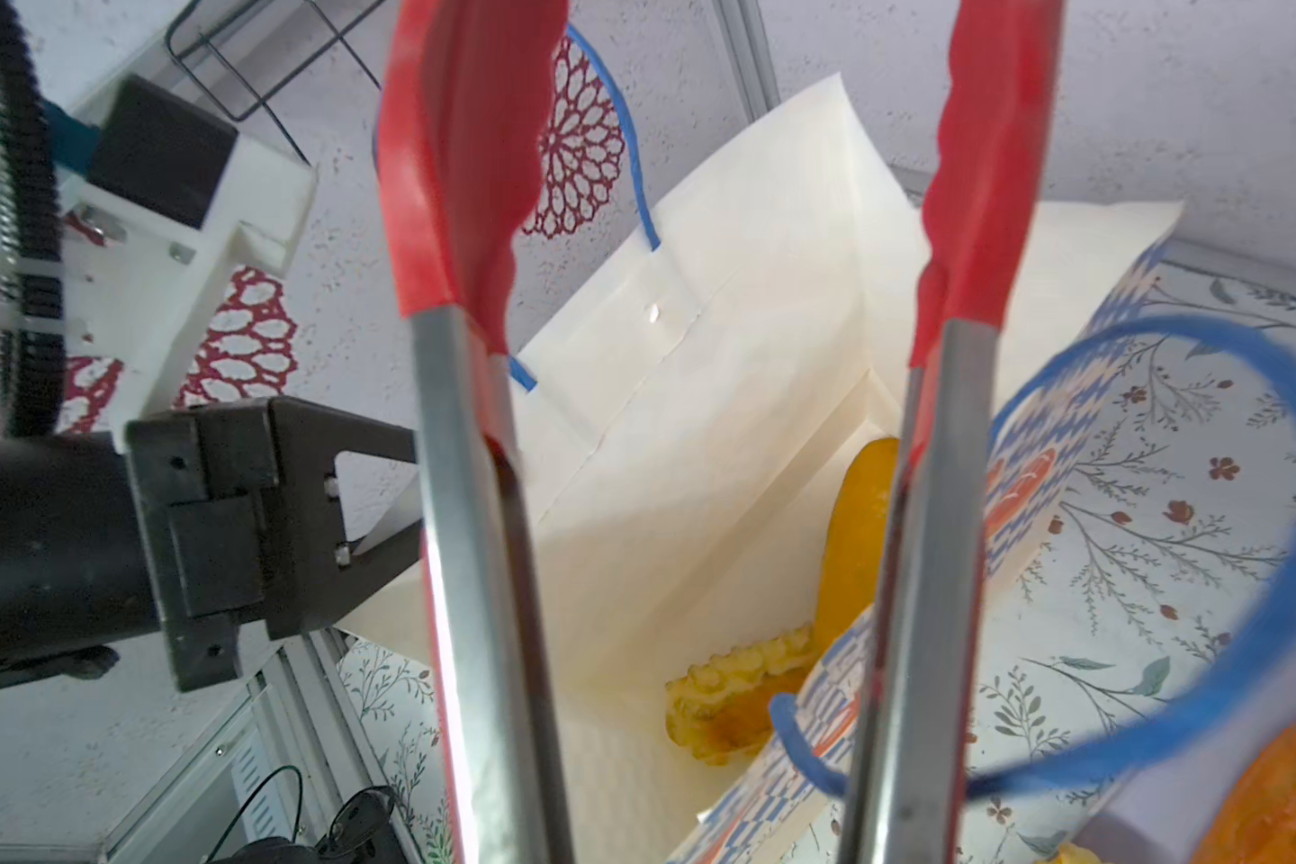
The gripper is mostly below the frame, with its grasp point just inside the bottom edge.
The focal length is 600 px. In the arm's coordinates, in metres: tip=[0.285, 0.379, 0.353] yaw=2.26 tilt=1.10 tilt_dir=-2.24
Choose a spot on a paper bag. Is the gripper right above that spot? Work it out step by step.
Paper bag: at (715, 364)
Going straight down, the gripper lands at: (700, 820)
Offset right in the picture ≈ -0.029 m (as if seen from straight overhead; perspective puts the point's pixel right of the landing spot)
Offset up in the picture ≈ 0.181 m
Picture right, in the arm's axes = (cos(yaw), sin(yaw)) = (cos(2.26), sin(2.26)) = (-0.636, 0.772)
Picture up, in the arm's axes = (-sin(yaw), cos(yaw)) = (-0.772, -0.636)
Move = offset right · picture right + offset up · picture up = -0.029 · (-0.636, 0.772) + 0.181 · (-0.772, -0.636) = (-0.121, -0.138) m
Goal = tip + move = (0.285, 0.379) + (-0.121, -0.138) = (0.164, 0.241) m
Distance to move = √((-0.121)² + (-0.138)²) = 0.184 m
Lined up (within 0.02 m)? 0.184 ≥ 0.02, so no
